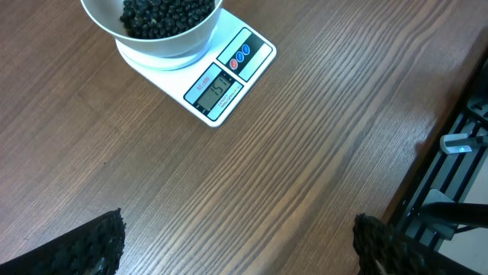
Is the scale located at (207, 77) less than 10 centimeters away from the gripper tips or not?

No

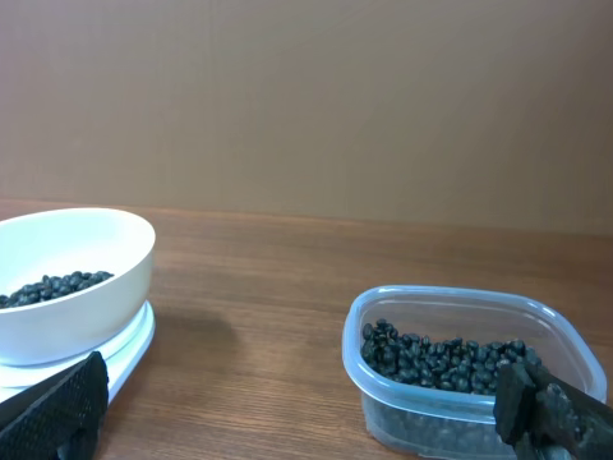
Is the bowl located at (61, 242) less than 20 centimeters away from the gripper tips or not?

No

